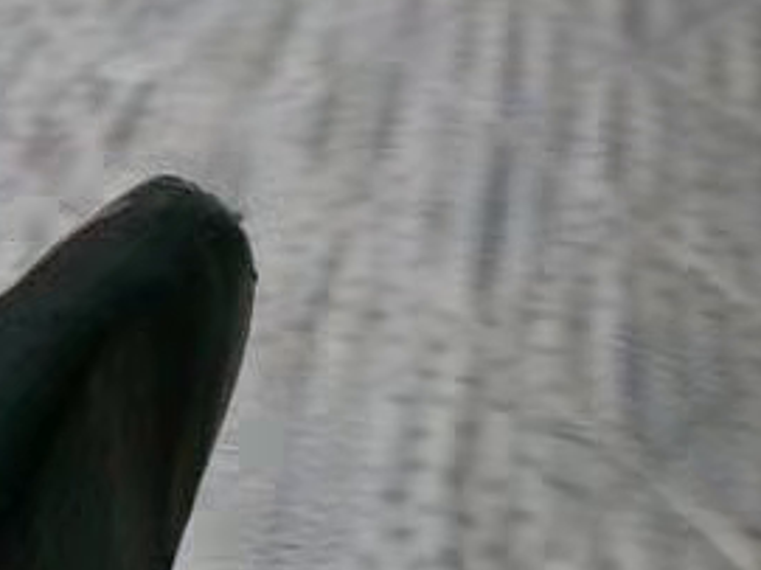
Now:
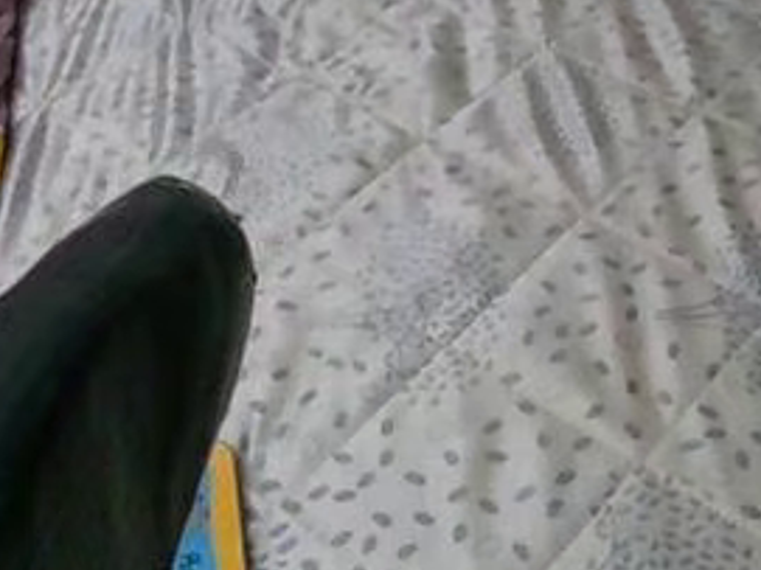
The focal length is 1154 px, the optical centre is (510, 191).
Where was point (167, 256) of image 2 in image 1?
on the gripper
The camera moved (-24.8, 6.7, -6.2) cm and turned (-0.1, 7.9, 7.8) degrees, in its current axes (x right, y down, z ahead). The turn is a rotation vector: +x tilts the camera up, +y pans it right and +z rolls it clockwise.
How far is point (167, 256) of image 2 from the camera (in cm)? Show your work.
In image 1: it moves with the camera, so can't triangulate
Estimated depth ≈ 8.6 cm
